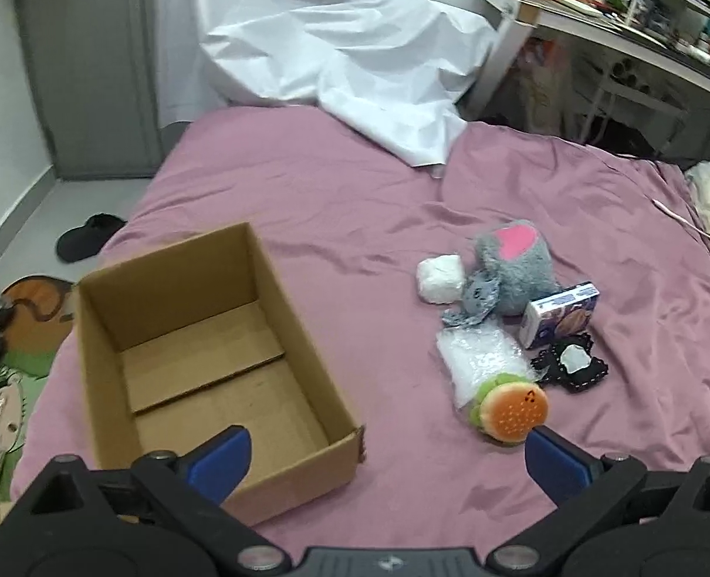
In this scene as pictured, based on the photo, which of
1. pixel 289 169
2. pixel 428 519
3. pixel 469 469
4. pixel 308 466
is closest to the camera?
pixel 308 466

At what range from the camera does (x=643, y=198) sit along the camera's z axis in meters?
0.593

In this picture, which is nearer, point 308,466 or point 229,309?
point 308,466

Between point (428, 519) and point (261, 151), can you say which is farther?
point (261, 151)

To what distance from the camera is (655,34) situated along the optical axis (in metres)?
0.738

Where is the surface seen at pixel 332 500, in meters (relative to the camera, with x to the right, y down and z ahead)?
(-0.018, 0.151, 0.287)

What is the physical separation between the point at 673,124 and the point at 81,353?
1.294m

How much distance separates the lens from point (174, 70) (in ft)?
2.428

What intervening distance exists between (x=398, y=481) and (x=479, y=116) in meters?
0.836

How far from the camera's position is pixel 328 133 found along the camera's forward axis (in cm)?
61.5

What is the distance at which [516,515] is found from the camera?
0.273m

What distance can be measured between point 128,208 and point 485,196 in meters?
1.149

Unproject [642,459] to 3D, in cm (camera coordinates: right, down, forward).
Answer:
(24.4, 14.2, 29.2)

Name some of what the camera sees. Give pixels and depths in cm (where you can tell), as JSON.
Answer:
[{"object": "crumpled white sheet", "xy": [347, 51], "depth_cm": 71.6}, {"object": "black pouch", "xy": [570, 365], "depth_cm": 34.1}, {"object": "cluttered desk", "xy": [657, 33], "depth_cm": 74.7}, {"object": "clear plastic bag", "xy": [479, 358]}, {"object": "white soft ball", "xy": [439, 279], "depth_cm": 39.5}, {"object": "burger plush", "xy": [511, 406], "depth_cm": 29.4}]

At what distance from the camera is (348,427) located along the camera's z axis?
0.246 meters

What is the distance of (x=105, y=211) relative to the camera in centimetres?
123.6

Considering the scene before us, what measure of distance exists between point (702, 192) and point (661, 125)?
1.851 feet

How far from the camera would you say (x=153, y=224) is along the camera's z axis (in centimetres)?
46.7
